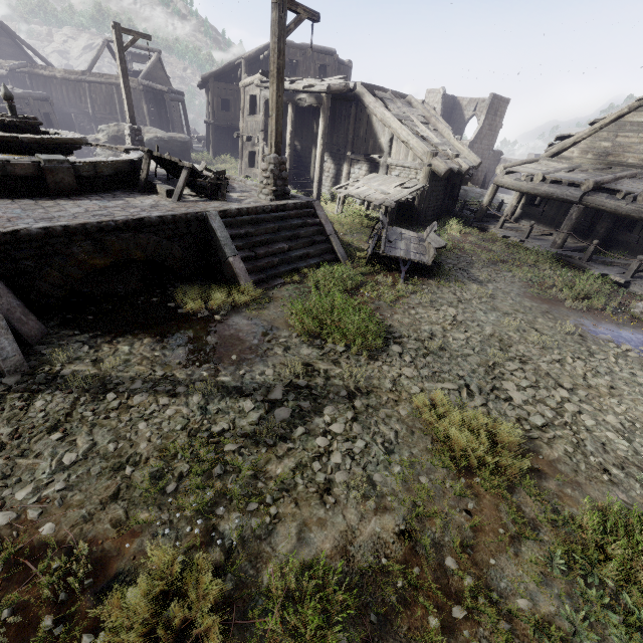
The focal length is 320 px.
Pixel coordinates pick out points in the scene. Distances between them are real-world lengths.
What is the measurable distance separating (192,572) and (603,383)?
24.3 feet

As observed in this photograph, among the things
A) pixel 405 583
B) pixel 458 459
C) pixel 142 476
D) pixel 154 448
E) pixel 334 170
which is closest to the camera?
pixel 405 583

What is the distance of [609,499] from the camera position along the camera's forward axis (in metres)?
3.85

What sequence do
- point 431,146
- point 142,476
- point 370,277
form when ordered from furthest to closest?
point 431,146, point 370,277, point 142,476

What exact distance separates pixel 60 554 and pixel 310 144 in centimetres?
2059

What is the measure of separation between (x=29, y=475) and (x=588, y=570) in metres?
5.99

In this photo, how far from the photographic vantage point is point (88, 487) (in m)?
3.49

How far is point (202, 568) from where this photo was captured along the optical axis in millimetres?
2859

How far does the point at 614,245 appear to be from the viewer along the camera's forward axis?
43.9 ft

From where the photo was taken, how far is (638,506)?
402 centimetres

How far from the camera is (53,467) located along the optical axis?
11.9 feet

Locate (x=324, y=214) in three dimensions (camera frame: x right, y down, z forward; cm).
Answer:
(8, -340, 1021)

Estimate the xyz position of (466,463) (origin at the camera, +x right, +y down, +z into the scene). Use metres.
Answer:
(1.89, 1.85, 4.19)

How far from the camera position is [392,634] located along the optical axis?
2773 millimetres

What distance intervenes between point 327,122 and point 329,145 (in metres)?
2.58

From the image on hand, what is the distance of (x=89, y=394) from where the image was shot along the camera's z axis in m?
4.60

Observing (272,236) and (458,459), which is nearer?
(458,459)

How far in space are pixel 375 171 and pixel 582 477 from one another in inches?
636

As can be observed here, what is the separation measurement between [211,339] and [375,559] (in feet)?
14.3

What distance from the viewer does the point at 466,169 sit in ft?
53.3

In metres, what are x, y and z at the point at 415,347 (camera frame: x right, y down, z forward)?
(1.89, 0.52, 6.48)

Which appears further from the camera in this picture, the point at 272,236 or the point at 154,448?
the point at 272,236
